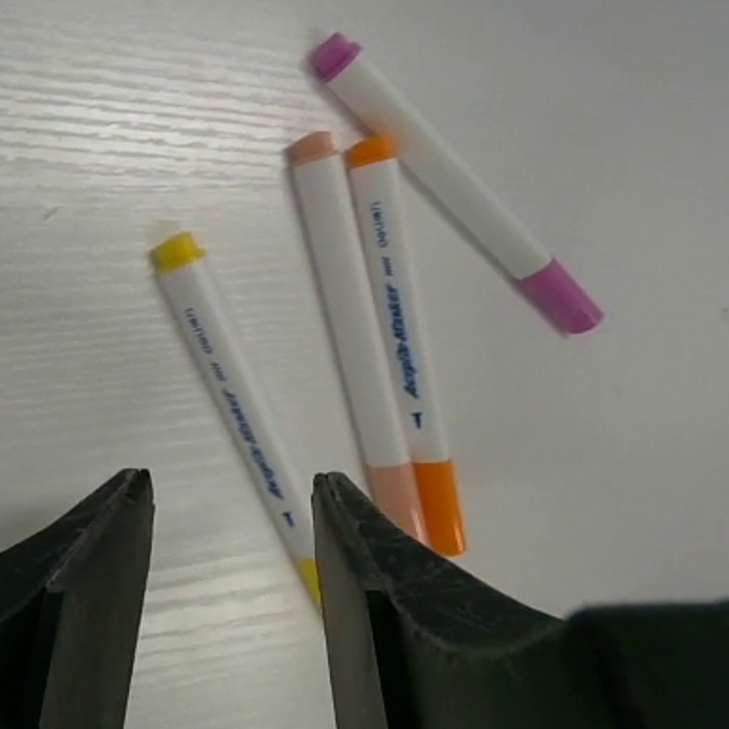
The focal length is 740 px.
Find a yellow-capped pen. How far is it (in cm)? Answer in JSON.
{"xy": [235, 415], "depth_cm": 19.1}
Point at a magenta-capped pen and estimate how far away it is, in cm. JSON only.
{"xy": [450, 182], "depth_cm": 20.9}
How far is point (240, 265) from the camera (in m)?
0.190
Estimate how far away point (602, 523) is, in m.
0.254
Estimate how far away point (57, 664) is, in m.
0.081
